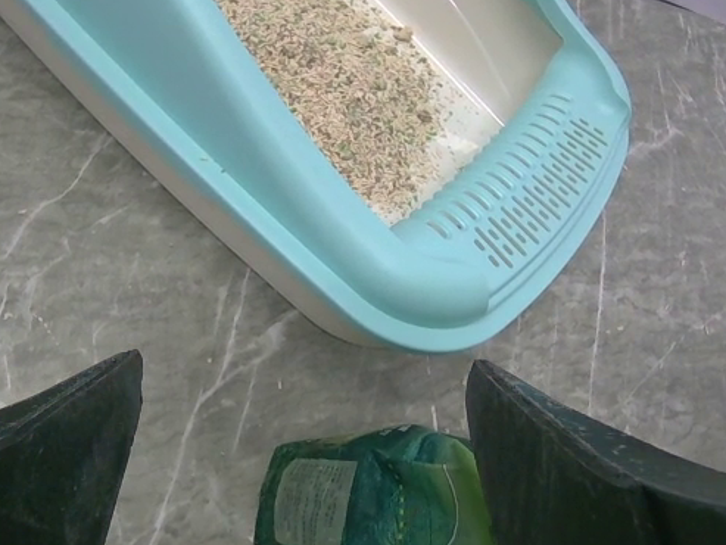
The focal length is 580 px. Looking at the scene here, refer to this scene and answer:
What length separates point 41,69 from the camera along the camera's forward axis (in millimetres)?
386

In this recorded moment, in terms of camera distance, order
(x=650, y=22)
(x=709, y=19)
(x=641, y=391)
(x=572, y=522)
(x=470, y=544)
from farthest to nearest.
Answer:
(x=709, y=19), (x=650, y=22), (x=641, y=391), (x=470, y=544), (x=572, y=522)

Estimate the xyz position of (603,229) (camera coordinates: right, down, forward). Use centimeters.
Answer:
(22.0, -3.9, 54.5)

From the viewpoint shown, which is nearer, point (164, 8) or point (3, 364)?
point (164, 8)

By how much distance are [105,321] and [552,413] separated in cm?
30.1

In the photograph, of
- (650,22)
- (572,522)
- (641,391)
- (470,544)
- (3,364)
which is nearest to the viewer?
(572,522)

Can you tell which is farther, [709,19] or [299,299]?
[709,19]

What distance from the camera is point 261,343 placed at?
0.373m

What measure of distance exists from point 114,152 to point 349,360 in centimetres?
21.3

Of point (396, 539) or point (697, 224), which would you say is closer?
point (396, 539)

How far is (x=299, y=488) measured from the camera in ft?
0.924

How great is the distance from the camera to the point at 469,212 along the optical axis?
35.3 centimetres

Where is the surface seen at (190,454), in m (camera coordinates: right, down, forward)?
(-0.101, 0.107, 0.328)

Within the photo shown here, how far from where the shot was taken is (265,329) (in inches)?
14.85

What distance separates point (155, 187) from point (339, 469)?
0.236m

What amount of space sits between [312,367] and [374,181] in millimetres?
159

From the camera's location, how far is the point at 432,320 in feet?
1.024

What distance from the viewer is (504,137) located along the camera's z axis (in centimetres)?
40.6

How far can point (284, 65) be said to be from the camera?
1.489 feet

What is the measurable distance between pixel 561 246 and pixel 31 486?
34.8 centimetres

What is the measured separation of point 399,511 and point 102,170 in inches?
11.65

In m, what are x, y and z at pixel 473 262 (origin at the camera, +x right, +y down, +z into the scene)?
(0.061, -0.005, 0.328)

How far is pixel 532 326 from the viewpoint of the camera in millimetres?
467
